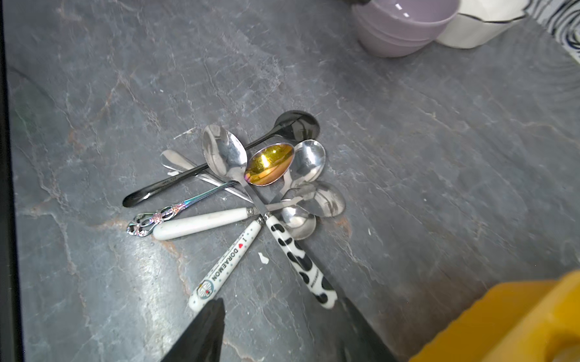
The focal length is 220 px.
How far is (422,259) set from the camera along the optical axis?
0.21 meters

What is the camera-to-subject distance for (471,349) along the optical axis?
144mm

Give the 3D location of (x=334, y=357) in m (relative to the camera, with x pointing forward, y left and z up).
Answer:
(0.176, -0.036, -0.134)

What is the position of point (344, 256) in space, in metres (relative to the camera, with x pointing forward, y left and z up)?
(0.204, -0.050, -0.066)

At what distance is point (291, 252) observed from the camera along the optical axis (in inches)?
7.08

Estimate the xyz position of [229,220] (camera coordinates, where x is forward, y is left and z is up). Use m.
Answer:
(0.194, 0.056, -0.034)

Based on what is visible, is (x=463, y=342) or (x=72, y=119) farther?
(x=72, y=119)

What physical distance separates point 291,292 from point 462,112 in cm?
28.7

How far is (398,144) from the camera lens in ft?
0.83

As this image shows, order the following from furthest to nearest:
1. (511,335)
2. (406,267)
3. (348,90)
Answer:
(348,90)
(406,267)
(511,335)

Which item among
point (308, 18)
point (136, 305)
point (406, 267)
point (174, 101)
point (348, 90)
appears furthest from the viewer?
point (308, 18)

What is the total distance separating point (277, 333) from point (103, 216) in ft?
0.60

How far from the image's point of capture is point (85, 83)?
23.2cm

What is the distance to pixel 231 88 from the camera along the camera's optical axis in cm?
25.3

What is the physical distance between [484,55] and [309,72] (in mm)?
255

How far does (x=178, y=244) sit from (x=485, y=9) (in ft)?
1.64

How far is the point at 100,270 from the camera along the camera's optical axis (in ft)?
0.57

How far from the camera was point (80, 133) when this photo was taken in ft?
0.69

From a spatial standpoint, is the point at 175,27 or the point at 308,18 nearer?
the point at 175,27

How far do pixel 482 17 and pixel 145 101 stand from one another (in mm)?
467

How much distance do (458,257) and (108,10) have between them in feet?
1.59

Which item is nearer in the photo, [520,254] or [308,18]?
[520,254]

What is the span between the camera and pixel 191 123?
0.23 metres
